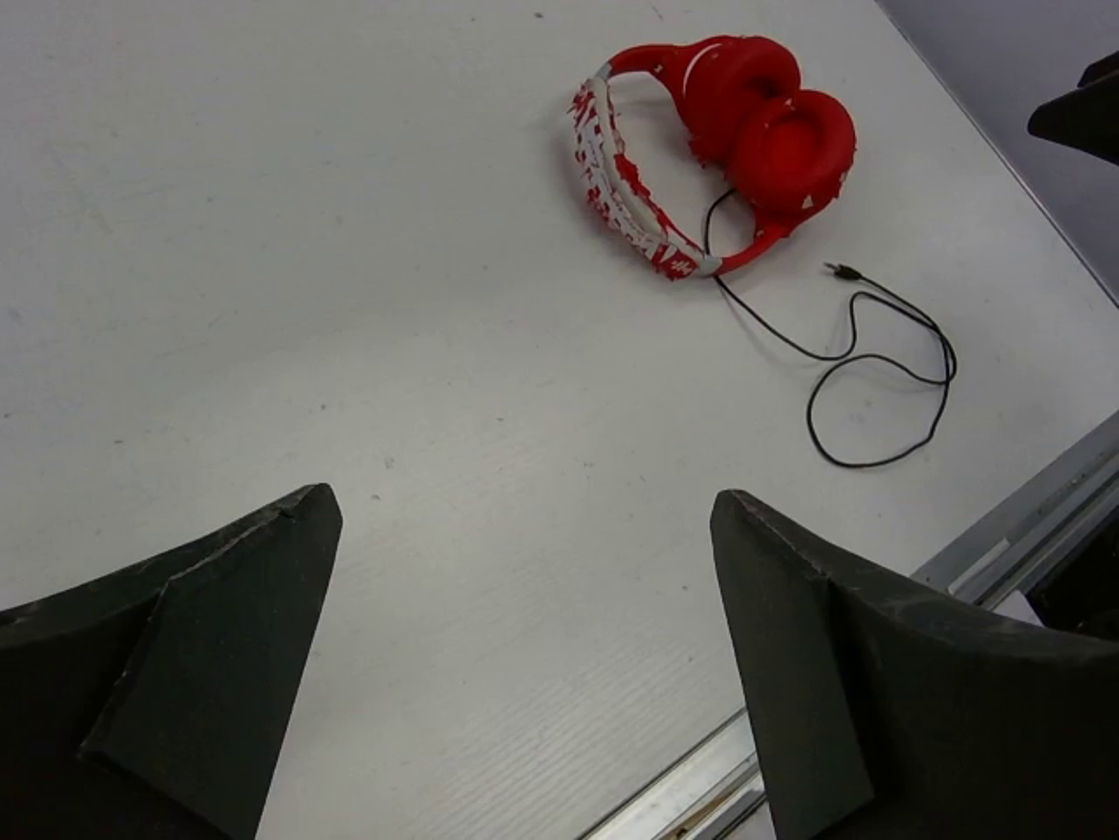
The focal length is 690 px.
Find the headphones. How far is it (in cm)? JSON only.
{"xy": [782, 139], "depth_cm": 47.7}
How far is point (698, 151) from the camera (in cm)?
49.6
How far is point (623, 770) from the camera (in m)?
0.337
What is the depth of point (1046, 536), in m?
0.475
